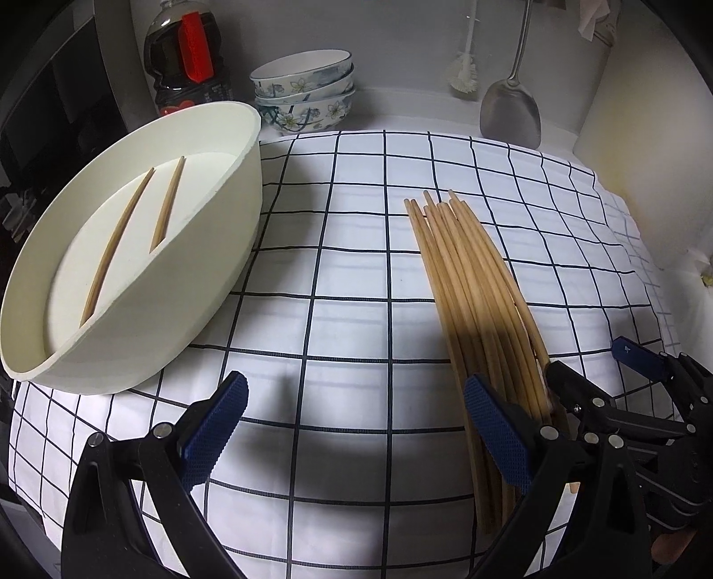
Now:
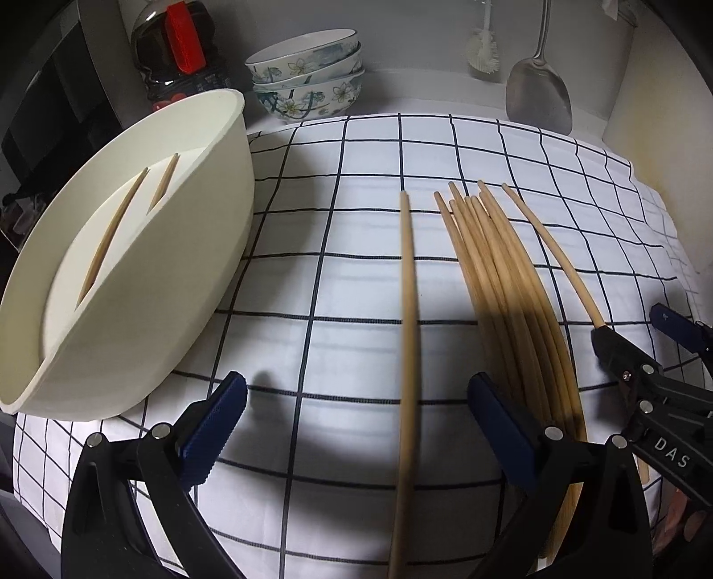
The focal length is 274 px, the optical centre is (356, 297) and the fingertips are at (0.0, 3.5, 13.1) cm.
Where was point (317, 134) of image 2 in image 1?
[313, 147]
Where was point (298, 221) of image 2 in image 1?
[298, 220]
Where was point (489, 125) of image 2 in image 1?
[463, 141]
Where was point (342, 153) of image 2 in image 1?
[334, 164]
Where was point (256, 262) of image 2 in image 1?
[263, 253]
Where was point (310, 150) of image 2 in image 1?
[306, 161]
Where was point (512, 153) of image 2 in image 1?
[482, 166]
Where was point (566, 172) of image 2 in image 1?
[530, 182]
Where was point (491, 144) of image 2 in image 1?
[463, 158]
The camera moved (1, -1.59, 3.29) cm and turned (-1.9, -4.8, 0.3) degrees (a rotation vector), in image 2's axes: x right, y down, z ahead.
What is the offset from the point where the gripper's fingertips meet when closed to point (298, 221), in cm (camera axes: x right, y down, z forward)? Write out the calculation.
In image 1: (298, 220)
Lens distortion: small
Corrected for the turn = (298, 220) rotated by (1.9, 4.8, -0.3) degrees = (321, 212)
Parallax in x = 321 - 298 = 23 px
Pixels from centre = 321 - 356 = -35 px
Depth = (focal length * move right - pixels from centre * move ahead) / parallax = (274 * 1 - (-35) * 3.29) / 23 = (274 - (-115.15)) / 23 = 389.15 / 23 = 16.9 cm
Right of the camera ~ -3.8 cm
Down from the camera ~ -4.9 cm
Offset = (right, down, depth) - fingertips = (-3.8, -4.9, 16.9) - (0.0, 3.5, 13.1) = (-3.8, -8.4, 3.8) cm
Between the fingers? no
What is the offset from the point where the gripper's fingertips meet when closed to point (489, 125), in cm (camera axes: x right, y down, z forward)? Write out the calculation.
In image 1: (463, 141)
Lens distortion: too large to triangulate
Depth ~ 19.3 cm
Right of the camera ~ 12.2 cm
Down from the camera ~ -15.8 cm
Offset = (right, down, depth) - fingertips = (12.2, -15.8, 19.3) - (0.0, 3.5, 13.1) = (12.2, -19.3, 6.2) cm
Between the fingers? no
